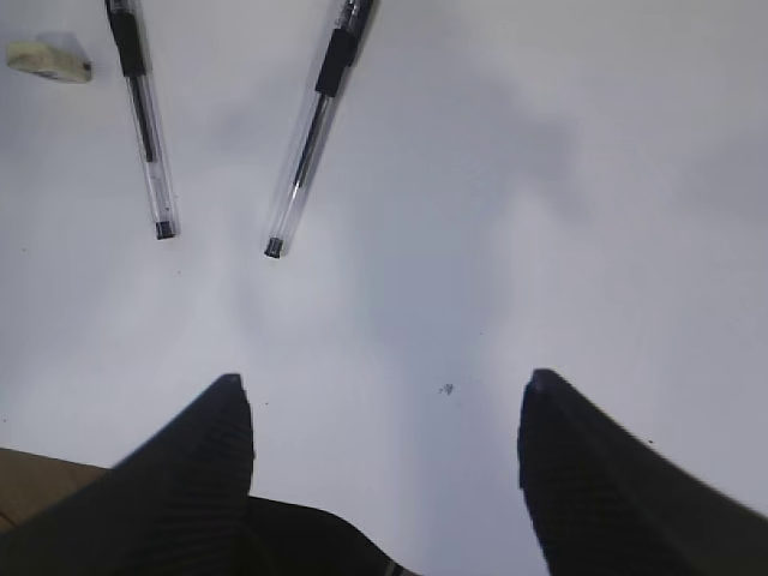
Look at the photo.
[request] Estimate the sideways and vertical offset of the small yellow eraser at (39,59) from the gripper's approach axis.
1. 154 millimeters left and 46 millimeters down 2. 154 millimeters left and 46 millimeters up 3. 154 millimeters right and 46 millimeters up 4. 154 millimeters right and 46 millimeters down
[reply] 2
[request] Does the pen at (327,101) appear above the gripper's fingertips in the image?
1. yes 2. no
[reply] 1
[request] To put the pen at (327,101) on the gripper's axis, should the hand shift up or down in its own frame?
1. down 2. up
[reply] 2
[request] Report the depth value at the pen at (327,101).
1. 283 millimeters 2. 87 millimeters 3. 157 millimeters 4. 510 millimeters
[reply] 1
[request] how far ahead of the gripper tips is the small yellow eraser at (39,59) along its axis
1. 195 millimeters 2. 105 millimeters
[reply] 1
